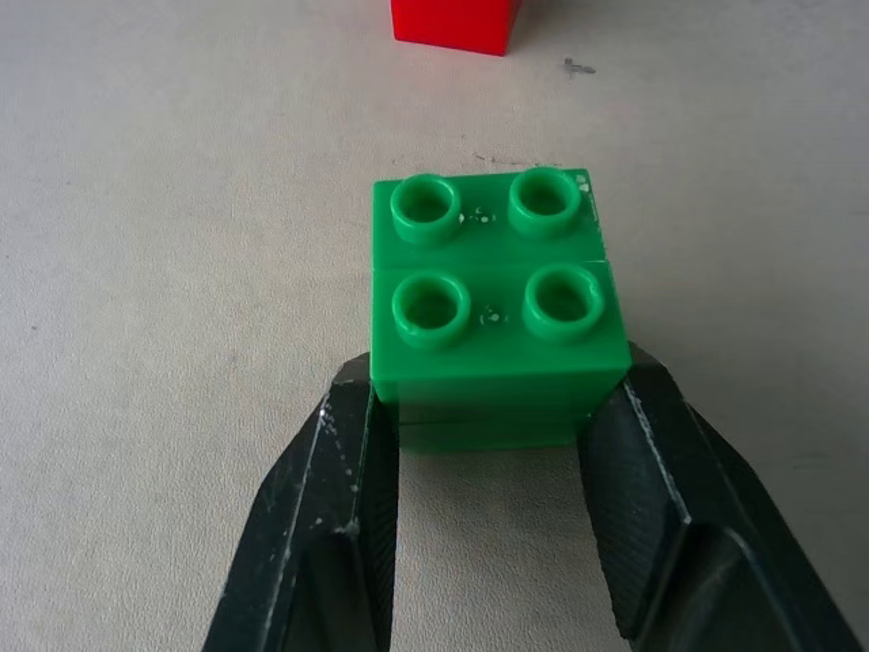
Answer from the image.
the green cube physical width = 33 millimeters
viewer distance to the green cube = 70 millimeters
